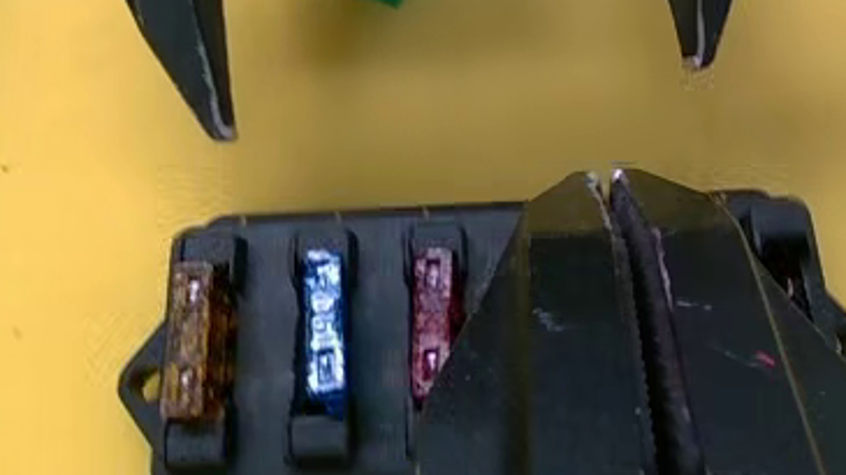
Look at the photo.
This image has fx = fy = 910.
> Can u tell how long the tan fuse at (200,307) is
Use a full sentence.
Tip to tip, the tan fuse at (200,307) measures about 19 mm.
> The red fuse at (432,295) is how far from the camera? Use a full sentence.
Seen from the camera, the red fuse at (432,295) lies at a depth of 113 mm.
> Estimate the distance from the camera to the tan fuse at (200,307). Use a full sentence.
The tan fuse at (200,307) lies at roughly 112 mm from the camera.
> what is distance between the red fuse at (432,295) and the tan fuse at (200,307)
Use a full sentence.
Measured point to point, the red fuse at (432,295) and the tan fuse at (200,307) are 29 mm apart.
